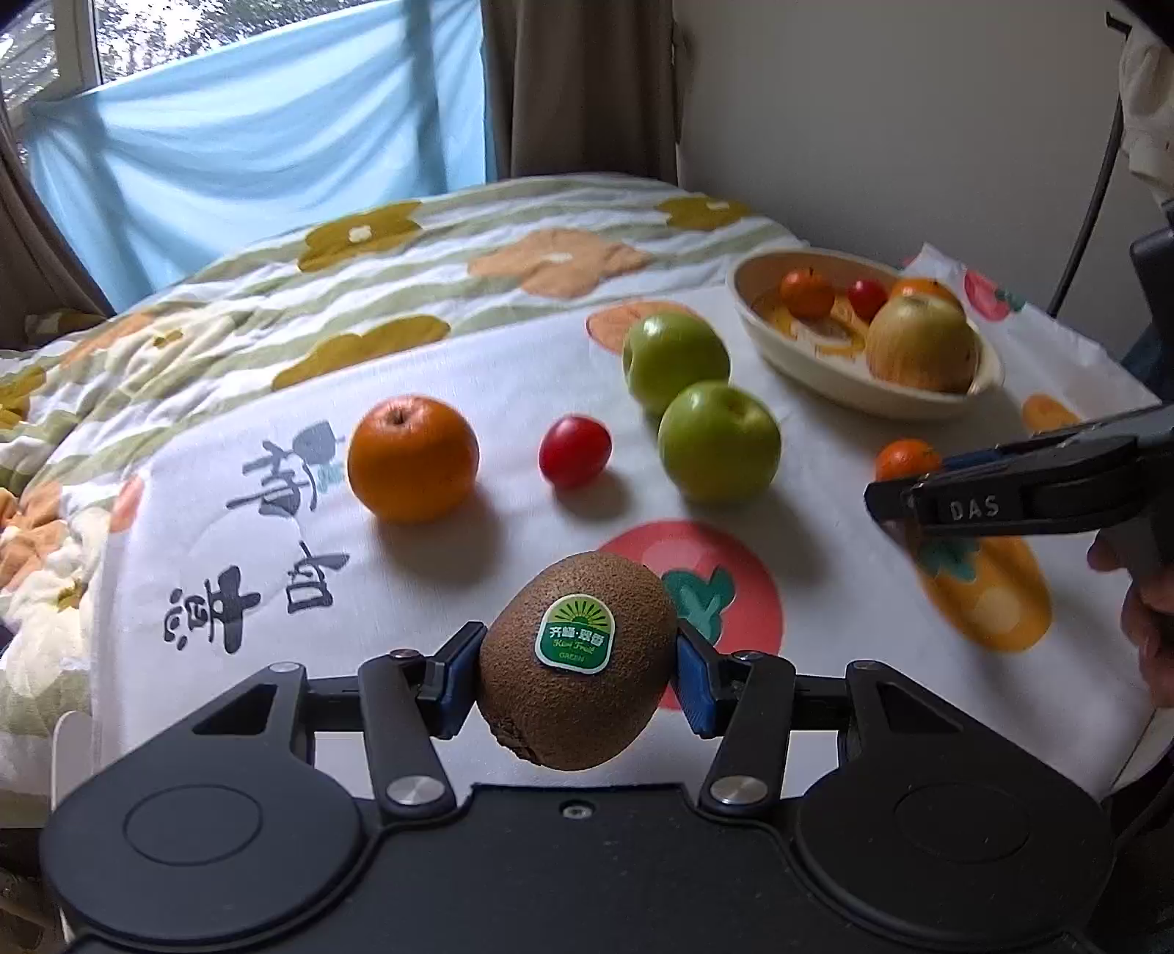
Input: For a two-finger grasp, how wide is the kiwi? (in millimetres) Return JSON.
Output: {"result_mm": 44}
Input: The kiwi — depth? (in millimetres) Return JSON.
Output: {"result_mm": 118}
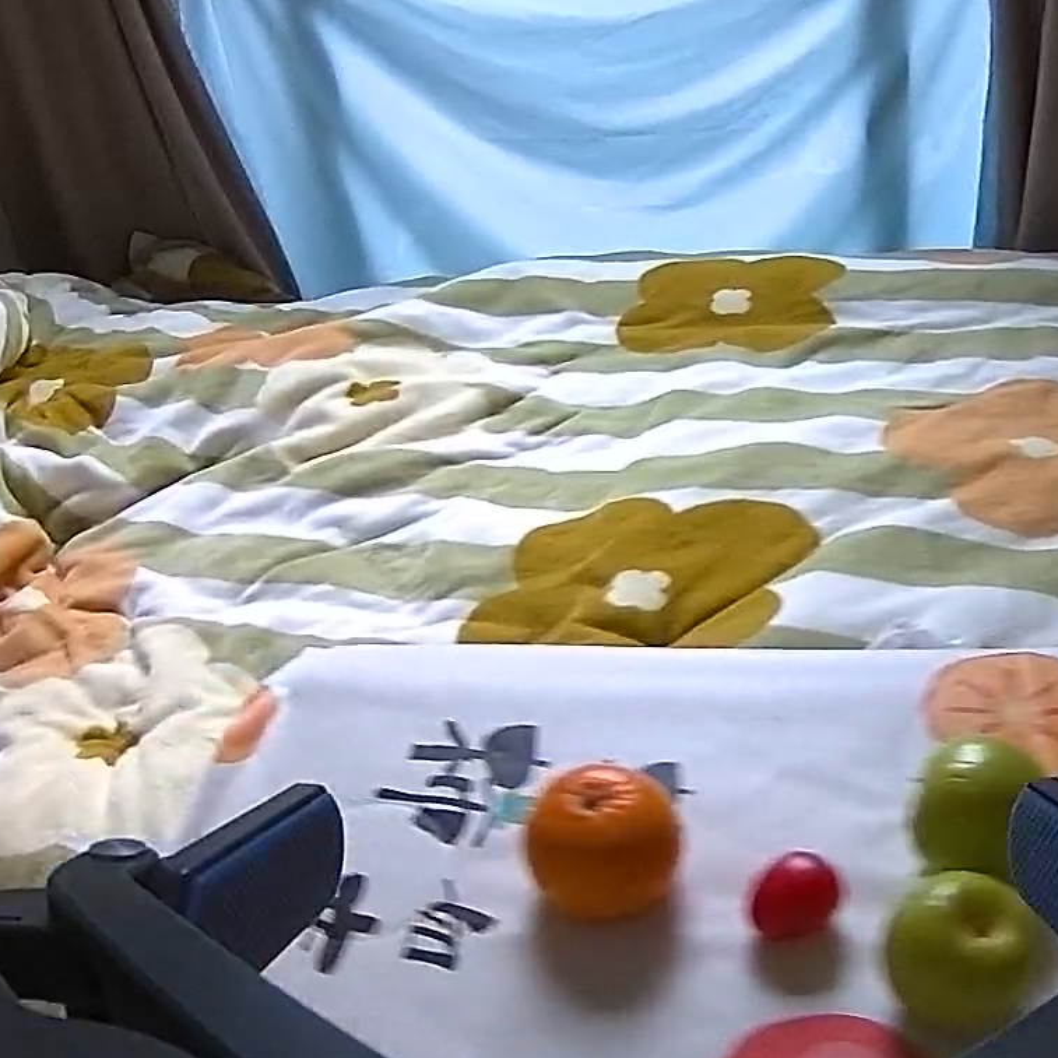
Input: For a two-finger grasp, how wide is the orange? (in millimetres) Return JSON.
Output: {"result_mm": 56}
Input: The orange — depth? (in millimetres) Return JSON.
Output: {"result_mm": 350}
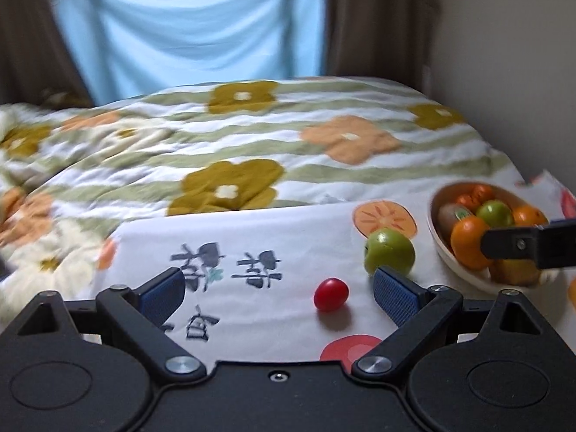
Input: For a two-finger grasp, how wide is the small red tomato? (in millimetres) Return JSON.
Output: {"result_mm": 37}
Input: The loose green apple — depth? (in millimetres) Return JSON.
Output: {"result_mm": 304}
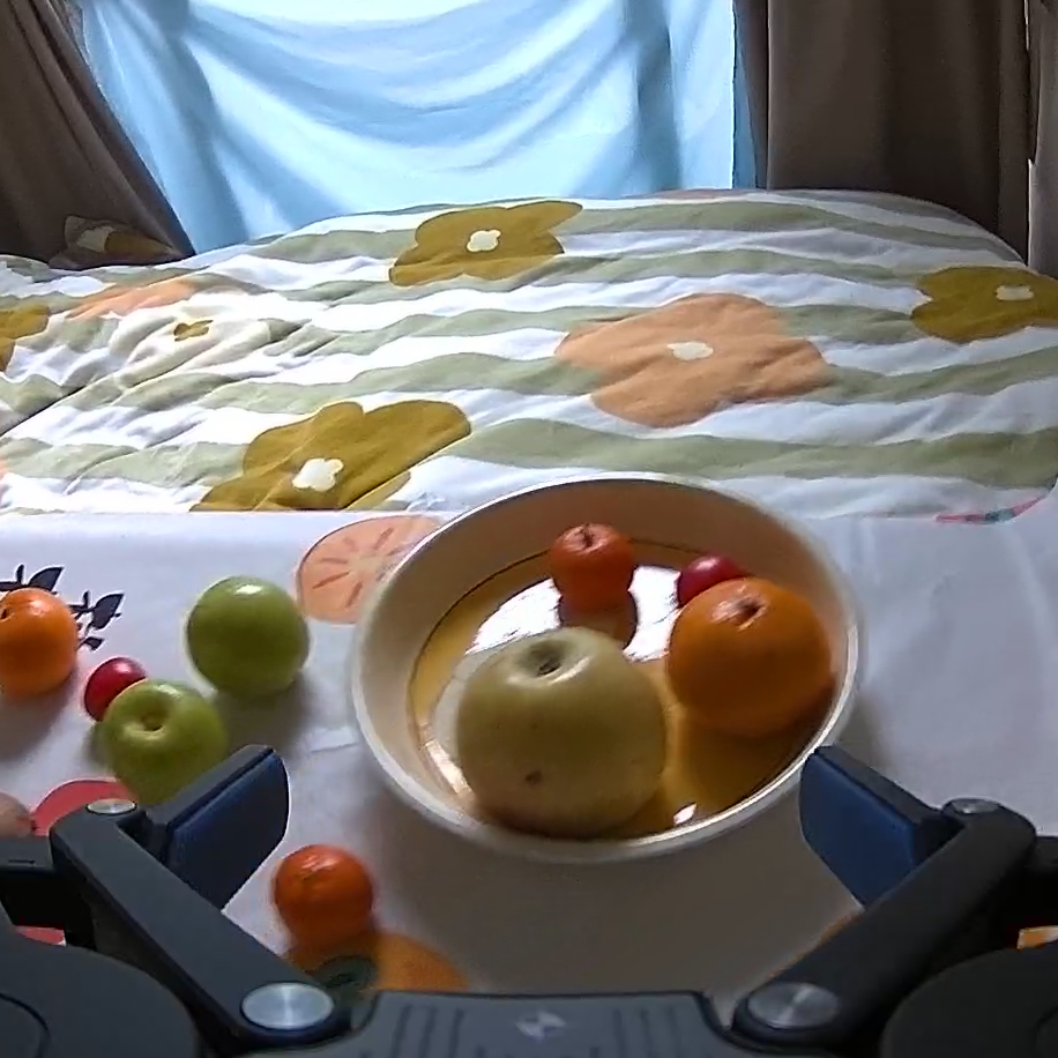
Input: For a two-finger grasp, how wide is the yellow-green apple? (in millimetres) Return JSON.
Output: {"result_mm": 70}
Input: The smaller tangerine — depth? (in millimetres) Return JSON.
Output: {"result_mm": 365}
